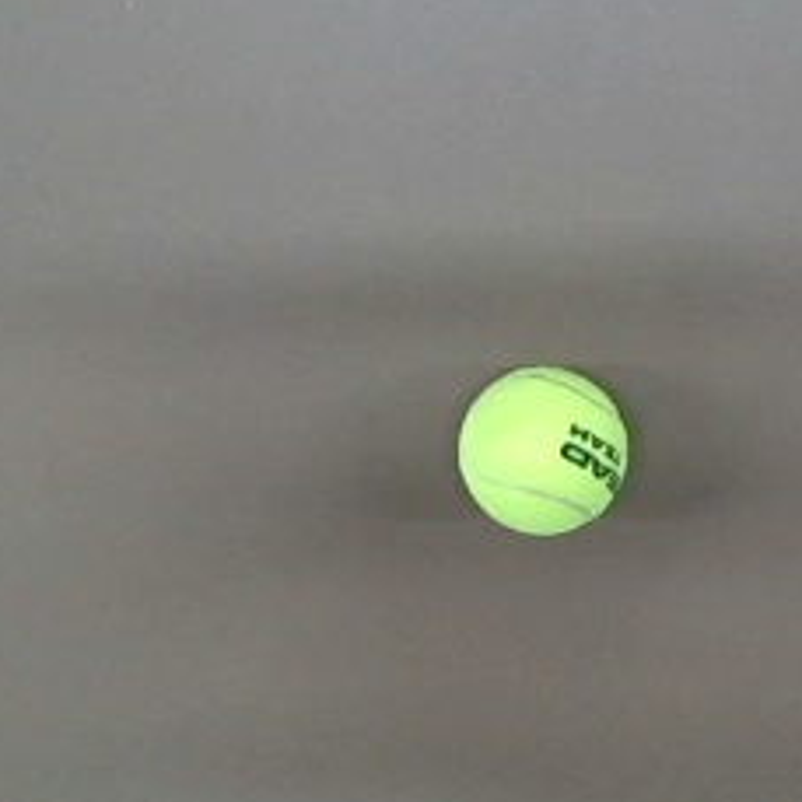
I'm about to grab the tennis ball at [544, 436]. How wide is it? 60 mm
